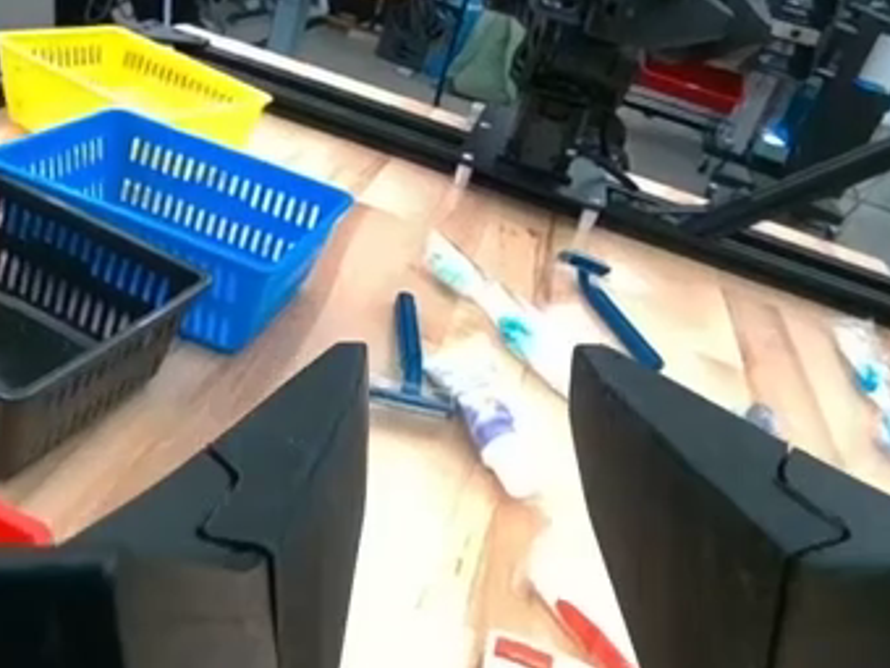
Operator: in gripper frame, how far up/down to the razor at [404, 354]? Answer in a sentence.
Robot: The TCP, moving up or down in gripper coordinates to center on the razor at [404, 354], needs to go 14.7 centimeters down.
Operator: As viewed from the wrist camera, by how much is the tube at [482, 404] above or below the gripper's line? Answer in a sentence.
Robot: In the tool frame, the up-or-down offset from the tool line to the tube at [482, 404] is 14.9 centimeters down.
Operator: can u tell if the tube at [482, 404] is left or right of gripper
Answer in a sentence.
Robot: The tube at [482, 404] lies to the gripper's right.
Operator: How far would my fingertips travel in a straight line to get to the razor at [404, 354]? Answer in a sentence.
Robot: From the end effector fingertips to the razor at [404, 354] it is 32.7 centimeters.
